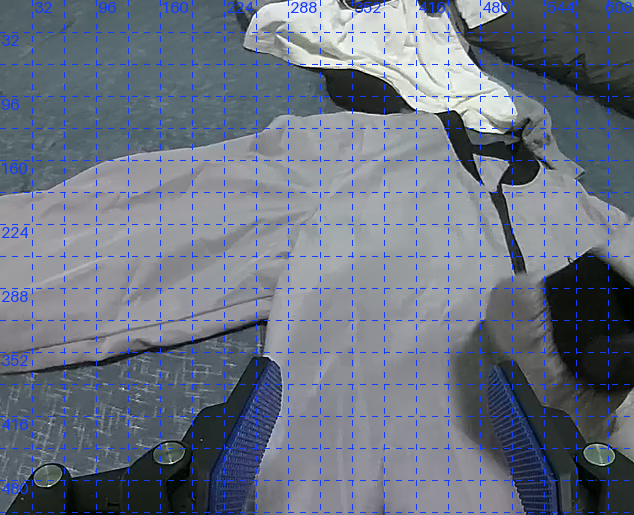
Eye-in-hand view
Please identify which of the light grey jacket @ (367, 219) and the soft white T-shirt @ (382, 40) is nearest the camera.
light grey jacket

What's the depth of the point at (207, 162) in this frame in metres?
0.368

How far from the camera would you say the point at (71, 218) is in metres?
0.299

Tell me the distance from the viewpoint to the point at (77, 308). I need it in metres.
0.259

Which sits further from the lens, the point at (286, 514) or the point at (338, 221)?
point at (338, 221)

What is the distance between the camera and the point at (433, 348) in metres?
0.320

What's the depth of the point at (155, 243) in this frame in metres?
0.307

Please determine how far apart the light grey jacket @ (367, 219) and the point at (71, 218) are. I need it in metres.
0.248

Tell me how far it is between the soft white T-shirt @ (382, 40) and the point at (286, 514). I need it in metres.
0.648

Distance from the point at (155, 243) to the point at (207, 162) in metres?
0.096

